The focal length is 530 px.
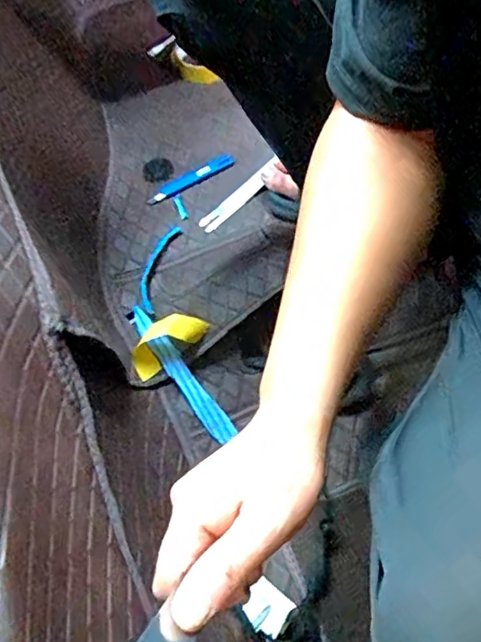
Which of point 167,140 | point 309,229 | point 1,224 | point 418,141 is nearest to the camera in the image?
point 418,141

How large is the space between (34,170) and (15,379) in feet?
1.292

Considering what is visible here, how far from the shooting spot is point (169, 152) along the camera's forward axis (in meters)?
0.808

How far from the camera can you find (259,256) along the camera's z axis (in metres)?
0.651

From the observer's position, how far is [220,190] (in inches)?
30.28

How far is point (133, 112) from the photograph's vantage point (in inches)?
31.87

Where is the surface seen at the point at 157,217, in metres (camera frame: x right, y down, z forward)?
(-0.112, -0.144, 0.742)

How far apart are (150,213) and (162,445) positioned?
32.3cm

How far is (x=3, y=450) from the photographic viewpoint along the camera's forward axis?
0.339 metres

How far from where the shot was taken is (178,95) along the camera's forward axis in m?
0.838

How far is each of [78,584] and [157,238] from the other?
1.498 ft

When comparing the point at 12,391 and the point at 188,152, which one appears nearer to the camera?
the point at 12,391

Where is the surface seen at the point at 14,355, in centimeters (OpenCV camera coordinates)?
(-16.2, 2.4, 39.8)

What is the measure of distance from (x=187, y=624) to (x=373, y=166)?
11.22 inches

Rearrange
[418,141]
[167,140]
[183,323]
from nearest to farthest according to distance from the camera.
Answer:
[418,141], [183,323], [167,140]

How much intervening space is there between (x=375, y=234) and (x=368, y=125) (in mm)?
72

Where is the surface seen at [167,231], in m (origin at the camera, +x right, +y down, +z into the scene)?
(-0.097, -0.122, 0.725)

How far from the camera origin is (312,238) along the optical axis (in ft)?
1.228

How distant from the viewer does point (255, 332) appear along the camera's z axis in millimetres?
643

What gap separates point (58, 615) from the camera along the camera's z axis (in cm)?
32.3

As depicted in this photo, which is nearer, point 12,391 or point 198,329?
point 12,391

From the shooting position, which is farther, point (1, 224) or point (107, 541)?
point (1, 224)

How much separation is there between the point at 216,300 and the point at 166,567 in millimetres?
387
